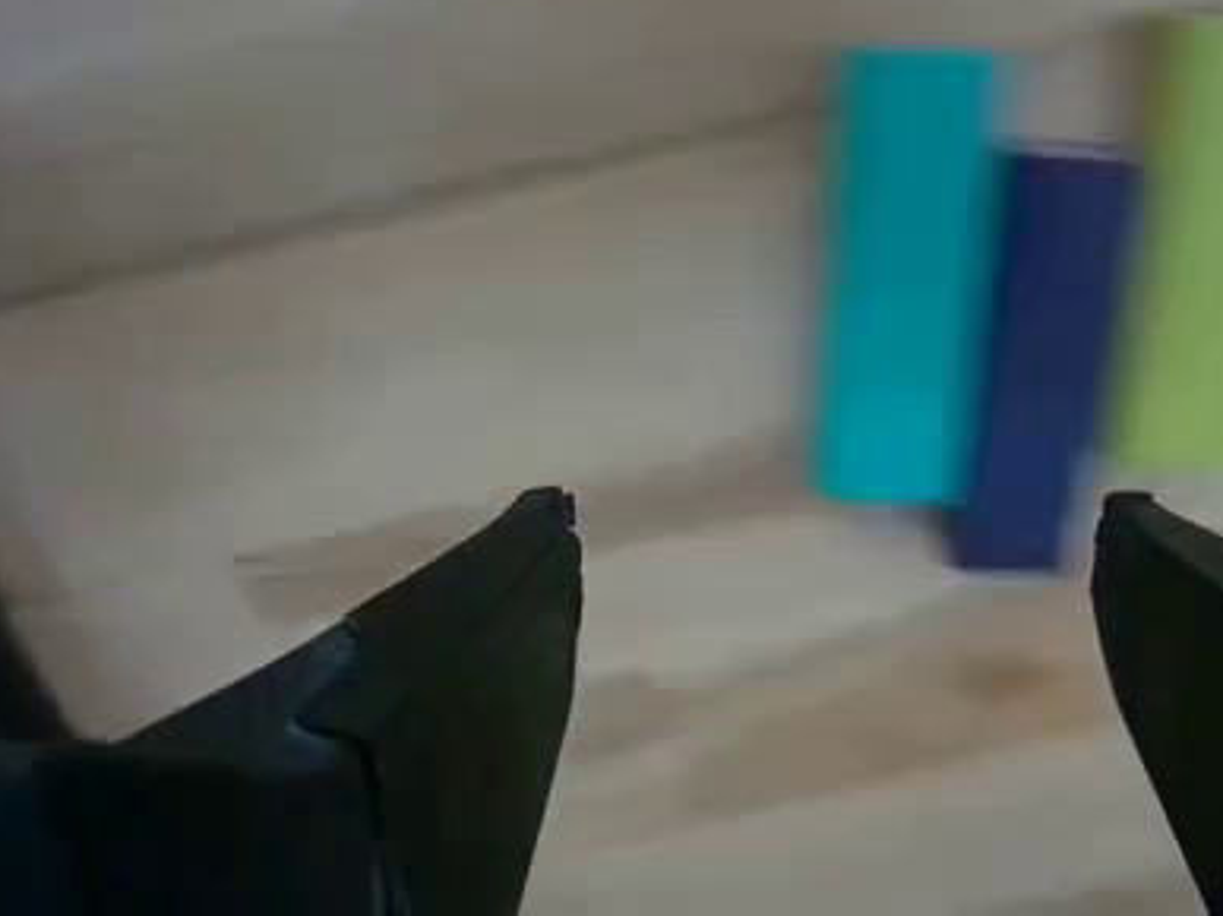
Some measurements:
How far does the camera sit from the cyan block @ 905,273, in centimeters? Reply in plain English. The distance between the lens and the cyan block @ 905,273 is 16.4 centimeters.
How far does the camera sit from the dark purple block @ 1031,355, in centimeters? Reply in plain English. The distance between the lens and the dark purple block @ 1031,355 is 17.0 centimeters.
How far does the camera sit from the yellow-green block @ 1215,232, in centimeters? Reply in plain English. The distance between the lens and the yellow-green block @ 1215,232 is 16.4 centimeters.
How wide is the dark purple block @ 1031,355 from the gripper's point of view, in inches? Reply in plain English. The dark purple block @ 1031,355 measures 0.8 inches across.
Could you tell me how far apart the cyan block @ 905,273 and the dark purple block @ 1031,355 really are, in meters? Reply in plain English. As the crow flies, the cyan block @ 905,273 to the dark purple block @ 1031,355 is 0.026 meters.
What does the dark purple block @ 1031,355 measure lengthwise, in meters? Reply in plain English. The length of the dark purple block @ 1031,355 is about 0.074 meters.
